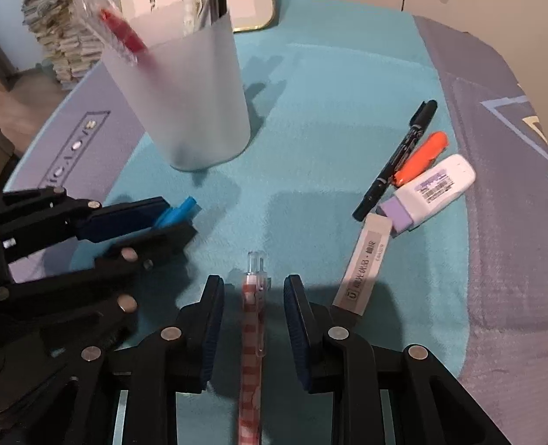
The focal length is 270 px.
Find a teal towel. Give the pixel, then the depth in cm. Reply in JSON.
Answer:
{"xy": [343, 99], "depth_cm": 19.5}

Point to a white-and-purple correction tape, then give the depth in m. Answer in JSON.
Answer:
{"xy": [430, 187], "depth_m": 0.139}

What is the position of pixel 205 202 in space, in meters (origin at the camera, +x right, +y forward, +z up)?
(-0.043, 0.163, 0.013)

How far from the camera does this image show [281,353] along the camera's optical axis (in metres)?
0.124

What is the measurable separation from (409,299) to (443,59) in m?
0.275

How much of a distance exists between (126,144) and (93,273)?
5.66 inches

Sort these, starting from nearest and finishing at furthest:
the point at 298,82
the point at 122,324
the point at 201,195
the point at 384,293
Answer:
the point at 122,324 < the point at 384,293 < the point at 201,195 < the point at 298,82

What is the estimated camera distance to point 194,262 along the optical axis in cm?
14.7

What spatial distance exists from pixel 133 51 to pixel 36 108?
203.0 centimetres

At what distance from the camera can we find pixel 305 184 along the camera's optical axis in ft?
0.538

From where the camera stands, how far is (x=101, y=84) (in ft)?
0.786

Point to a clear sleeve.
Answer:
(121, 31)

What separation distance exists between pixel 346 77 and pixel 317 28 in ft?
0.347

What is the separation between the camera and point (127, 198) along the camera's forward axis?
168mm

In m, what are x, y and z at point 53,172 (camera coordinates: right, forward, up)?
(-0.208, 0.187, 0.046)

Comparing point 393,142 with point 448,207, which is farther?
point 393,142

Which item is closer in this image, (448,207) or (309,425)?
(309,425)

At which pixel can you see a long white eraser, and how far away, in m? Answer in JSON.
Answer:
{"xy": [365, 264], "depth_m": 0.129}

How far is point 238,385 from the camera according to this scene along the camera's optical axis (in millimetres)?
117

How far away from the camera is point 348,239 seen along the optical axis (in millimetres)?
147

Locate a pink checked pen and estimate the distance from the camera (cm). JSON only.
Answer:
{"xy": [251, 356], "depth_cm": 11.4}

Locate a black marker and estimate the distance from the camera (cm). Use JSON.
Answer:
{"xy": [395, 159], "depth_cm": 16.1}

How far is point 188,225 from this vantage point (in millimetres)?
144
